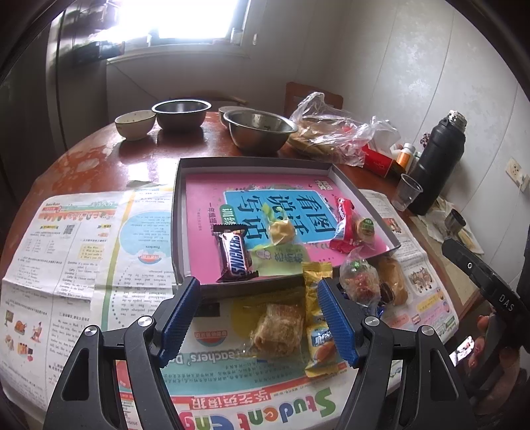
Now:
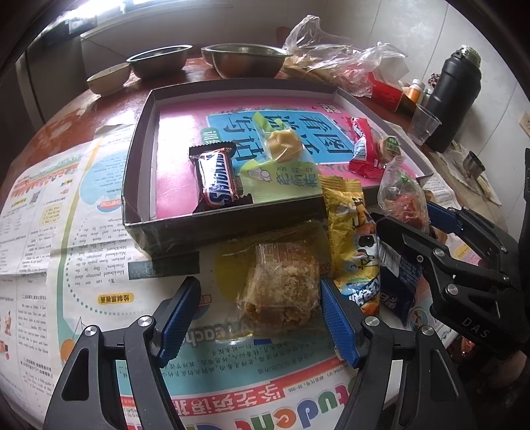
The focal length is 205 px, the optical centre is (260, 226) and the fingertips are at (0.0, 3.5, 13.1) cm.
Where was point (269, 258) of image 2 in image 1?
[274, 313]
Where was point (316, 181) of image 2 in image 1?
[302, 259]
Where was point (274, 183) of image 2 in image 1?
[273, 260]
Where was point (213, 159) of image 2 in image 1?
[232, 240]
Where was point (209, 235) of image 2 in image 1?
[228, 294]
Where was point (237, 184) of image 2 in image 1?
[249, 262]
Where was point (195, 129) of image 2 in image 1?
[215, 204]
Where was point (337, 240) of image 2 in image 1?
[310, 303]
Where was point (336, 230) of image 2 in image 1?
[309, 297]
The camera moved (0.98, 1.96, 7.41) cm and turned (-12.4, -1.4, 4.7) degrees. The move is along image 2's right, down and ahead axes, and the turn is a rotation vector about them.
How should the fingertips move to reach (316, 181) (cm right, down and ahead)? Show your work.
Match in image 1: (302, 259)
Lens distortion: too large to triangulate
Depth by eye: about 16.5 cm
Right of the camera: about 4.7 cm
Down from the camera: about -3.8 cm
From the fingertips = (right, down, depth) - fingertips = (4.7, -3.8, 16.5) - (0.0, 3.5, 13.1) = (4.7, -7.3, 3.4) cm
Between the fingers? no
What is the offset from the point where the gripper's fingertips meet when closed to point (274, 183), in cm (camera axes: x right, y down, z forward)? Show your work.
Match in image 1: (273, 260)
Lens distortion: small
Without the rotation = (273, 260) rotated by (12.4, 1.4, -4.7) degrees = (279, 214)
Disparity in y = 214 - 183 = 31 px
Pixels from centre = 214 - 226 = -12 px
Depth = (focal length * move down - pixels from centre * move ahead) / disparity = (205 * 1.96 - (-12) * 7.41) / 31 = (401.8 - (-88.92)) / 31 = 490.72 / 31 = 15.8 cm
Right of the camera = (x - centre x) * depth / focal length = (274 - 260) * 15.8 / 205 = 1.1 cm
Down from the camera = (y - centre y) * depth / focal length = (183 - 226) * 15.8 / 205 = -3.3 cm
From the fingertips = (right, down, depth) - fingertips = (1.1, -3.3, 15.8) - (0.0, 3.5, 13.1) = (1.1, -6.8, 2.7) cm
Between the fingers? no
